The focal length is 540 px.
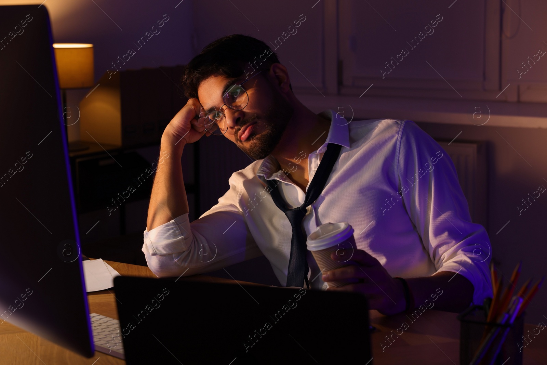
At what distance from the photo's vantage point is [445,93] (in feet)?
9.69

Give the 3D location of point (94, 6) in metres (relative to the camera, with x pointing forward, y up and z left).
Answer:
(3.29, 1.07, 1.09)

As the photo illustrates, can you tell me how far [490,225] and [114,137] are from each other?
2084 millimetres

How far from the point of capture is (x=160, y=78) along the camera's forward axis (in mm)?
3197

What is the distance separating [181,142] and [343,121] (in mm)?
495

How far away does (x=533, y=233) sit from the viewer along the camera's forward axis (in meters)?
2.66

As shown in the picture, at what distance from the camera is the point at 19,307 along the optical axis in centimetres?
65

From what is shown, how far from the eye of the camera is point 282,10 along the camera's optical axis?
3.36 metres

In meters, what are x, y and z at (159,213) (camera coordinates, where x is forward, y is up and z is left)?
(1.57, -0.09, 0.33)

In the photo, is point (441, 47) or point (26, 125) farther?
point (441, 47)

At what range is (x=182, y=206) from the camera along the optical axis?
1573mm

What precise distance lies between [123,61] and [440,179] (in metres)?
2.56

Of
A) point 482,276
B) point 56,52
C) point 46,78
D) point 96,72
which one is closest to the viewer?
point 46,78

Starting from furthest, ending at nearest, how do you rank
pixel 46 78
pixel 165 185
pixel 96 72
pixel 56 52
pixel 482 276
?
pixel 96 72
pixel 56 52
pixel 165 185
pixel 482 276
pixel 46 78

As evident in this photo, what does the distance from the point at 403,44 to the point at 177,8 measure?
1623mm

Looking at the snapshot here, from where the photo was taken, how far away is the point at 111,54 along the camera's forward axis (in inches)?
133

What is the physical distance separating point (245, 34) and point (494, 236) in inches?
78.8

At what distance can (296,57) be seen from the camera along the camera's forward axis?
3410 mm

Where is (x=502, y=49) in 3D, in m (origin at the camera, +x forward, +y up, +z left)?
(2.72, 0.67, -1.15)

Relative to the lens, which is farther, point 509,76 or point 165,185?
point 509,76

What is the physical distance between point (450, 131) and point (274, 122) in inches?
62.8

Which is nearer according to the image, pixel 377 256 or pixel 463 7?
pixel 377 256

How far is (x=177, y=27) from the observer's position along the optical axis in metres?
3.74
